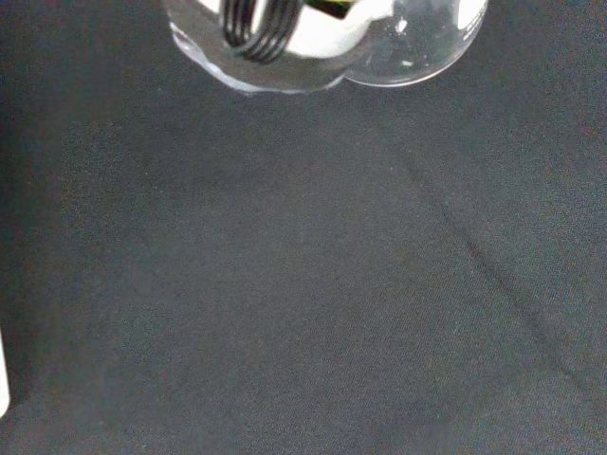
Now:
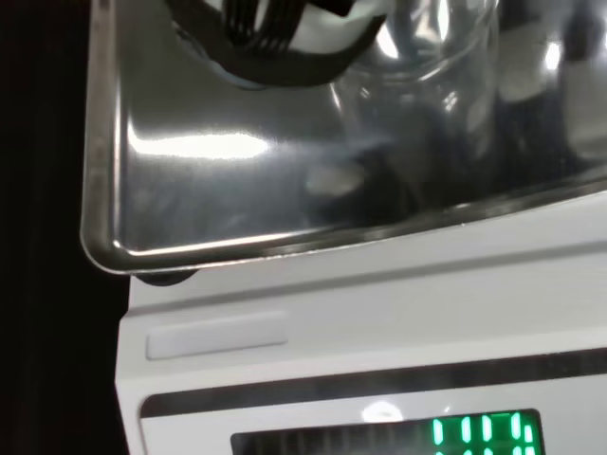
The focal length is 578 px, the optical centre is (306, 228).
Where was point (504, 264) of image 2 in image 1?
out of view
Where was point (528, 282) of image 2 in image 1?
out of view
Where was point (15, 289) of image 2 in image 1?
out of view
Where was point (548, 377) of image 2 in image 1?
out of view
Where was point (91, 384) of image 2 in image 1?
out of view
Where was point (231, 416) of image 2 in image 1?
out of view
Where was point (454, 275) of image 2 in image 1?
out of view
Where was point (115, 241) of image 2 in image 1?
out of view
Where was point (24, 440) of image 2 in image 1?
out of view
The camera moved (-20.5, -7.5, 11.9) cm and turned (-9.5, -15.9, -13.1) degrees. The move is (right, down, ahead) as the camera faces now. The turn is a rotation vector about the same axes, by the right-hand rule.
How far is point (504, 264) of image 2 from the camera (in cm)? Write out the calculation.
In image 1: out of view, so can't triangulate
Depth by eye ≈ 14.4 cm
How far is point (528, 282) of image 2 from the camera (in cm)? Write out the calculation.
In image 1: out of view, so can't triangulate
Depth by eye ≈ 14.0 cm
